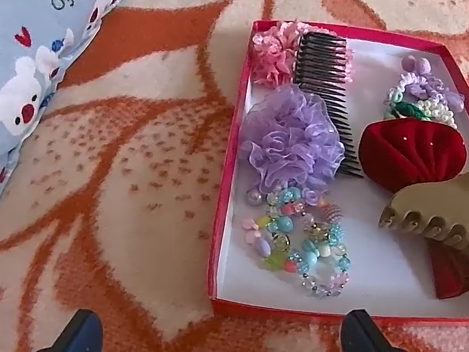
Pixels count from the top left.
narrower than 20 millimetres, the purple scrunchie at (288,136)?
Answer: no
